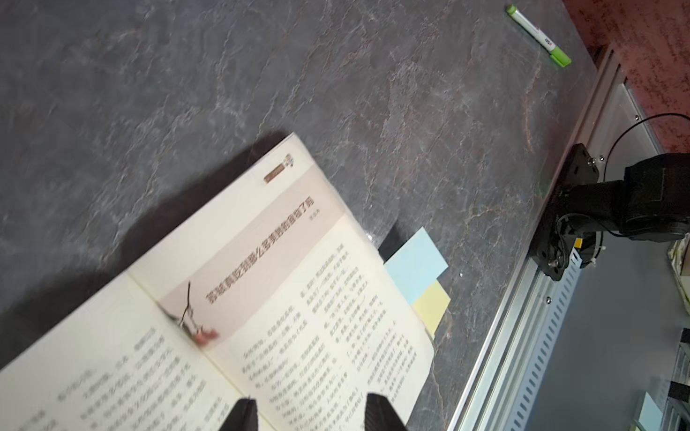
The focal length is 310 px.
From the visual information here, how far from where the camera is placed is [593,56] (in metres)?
0.608

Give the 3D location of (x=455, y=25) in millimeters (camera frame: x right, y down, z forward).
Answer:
(131, -215, 412)

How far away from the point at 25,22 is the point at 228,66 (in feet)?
0.432

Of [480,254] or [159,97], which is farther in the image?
[480,254]

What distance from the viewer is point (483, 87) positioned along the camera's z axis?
43.3 centimetres

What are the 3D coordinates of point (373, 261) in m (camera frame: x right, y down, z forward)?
(0.026, 0.042, 0.310)

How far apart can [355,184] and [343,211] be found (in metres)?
0.038

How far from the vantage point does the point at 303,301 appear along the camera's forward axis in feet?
0.828

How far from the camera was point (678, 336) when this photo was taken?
0.686m

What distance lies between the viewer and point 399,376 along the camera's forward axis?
306 millimetres

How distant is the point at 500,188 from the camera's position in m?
0.438

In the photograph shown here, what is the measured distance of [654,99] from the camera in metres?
0.639

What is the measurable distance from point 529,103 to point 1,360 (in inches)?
24.02

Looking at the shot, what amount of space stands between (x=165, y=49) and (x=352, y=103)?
0.562 feet

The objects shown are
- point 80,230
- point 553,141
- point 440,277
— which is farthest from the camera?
point 553,141

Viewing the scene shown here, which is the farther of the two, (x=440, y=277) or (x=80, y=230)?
(x=440, y=277)

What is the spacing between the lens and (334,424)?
0.841 feet

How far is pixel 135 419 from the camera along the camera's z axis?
18.6 centimetres

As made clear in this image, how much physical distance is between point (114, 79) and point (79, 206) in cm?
9.0

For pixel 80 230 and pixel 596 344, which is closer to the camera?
pixel 80 230

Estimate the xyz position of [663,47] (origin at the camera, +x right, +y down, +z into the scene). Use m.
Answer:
(0.505, -0.251, 0.578)

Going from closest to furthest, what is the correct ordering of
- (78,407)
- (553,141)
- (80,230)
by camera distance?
(78,407) < (80,230) < (553,141)

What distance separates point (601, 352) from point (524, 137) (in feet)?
1.140
